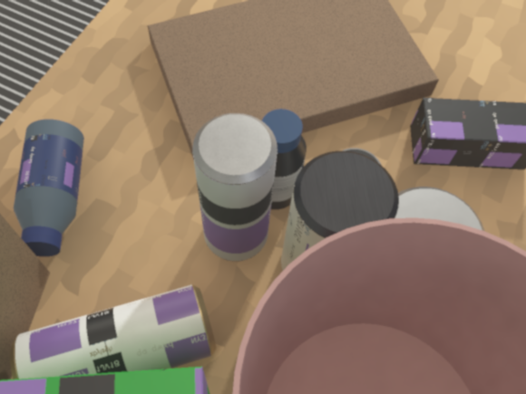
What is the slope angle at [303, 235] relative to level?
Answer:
about 90°
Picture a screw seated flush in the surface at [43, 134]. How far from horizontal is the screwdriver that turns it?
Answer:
about 86°
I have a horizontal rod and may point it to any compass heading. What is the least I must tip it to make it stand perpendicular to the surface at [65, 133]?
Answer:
about 50°
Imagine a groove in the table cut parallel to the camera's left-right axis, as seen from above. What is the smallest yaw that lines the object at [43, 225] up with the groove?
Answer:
about 87°
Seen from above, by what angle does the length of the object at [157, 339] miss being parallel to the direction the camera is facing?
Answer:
about 68°
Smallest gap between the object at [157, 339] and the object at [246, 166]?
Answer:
about 38 mm
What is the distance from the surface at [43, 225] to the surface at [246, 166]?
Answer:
about 181 mm
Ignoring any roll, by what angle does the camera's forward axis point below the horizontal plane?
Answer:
about 62°
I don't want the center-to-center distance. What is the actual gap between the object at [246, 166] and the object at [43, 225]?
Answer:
about 102 mm
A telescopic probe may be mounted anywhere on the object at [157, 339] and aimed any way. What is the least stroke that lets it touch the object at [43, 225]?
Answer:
about 61 mm
